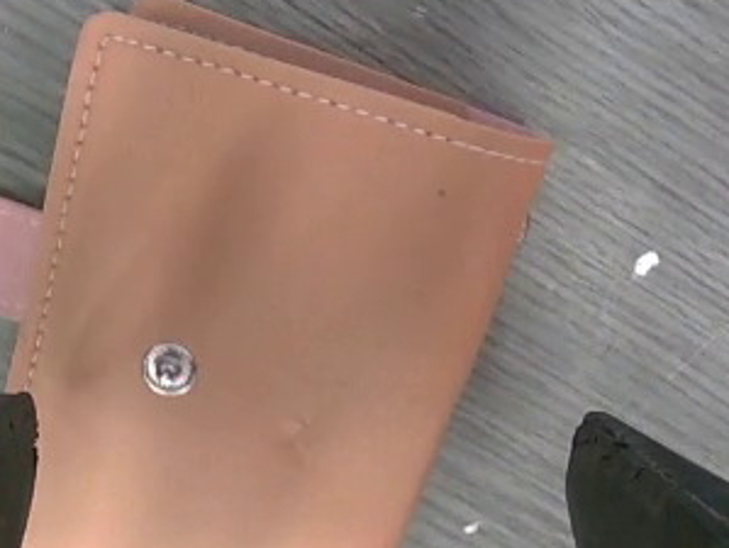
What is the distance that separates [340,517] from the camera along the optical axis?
163 mm

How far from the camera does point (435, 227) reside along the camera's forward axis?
149 millimetres

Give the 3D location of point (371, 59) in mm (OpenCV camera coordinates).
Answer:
(1, -36, 163)

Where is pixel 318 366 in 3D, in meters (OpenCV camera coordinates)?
(-0.008, 0.015, 0.154)

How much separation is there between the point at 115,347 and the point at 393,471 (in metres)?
0.051

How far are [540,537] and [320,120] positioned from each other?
9.9 centimetres

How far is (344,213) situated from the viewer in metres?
0.148

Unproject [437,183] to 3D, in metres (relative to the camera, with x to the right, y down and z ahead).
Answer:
(0.011, -0.014, 0.148)

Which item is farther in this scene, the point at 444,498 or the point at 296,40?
the point at 444,498

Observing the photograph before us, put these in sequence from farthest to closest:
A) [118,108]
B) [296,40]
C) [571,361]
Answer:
1. [571,361]
2. [296,40]
3. [118,108]

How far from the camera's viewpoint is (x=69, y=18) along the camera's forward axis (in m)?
0.158

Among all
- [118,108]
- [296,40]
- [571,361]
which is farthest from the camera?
[571,361]

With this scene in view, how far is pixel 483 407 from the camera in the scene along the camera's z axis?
0.601 ft

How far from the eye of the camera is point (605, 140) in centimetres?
16.9

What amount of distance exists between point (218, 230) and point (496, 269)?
0.044 metres

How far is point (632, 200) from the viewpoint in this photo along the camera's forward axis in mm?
173

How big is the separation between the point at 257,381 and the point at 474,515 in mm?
61

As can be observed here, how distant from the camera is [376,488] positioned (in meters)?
0.162

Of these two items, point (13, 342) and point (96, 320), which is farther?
point (13, 342)

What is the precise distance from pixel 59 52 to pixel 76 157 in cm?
2.7

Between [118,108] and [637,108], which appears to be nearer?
[118,108]

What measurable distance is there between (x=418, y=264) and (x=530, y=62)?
0.137 ft

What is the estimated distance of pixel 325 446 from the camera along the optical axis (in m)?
0.159
